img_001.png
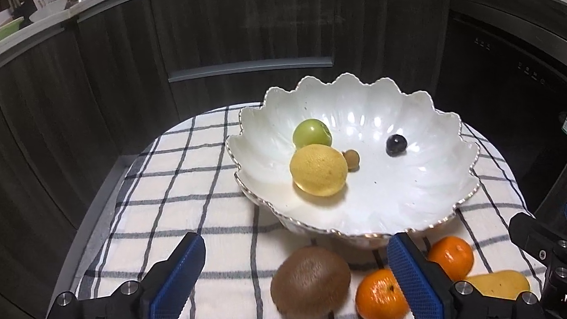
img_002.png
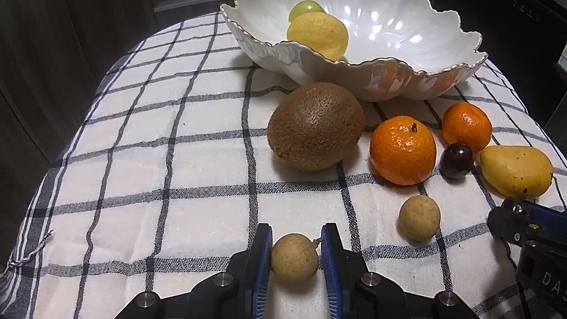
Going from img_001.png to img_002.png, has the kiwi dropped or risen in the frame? risen
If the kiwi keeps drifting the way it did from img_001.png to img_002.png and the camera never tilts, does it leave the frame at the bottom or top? top
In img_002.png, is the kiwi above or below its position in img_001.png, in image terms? above
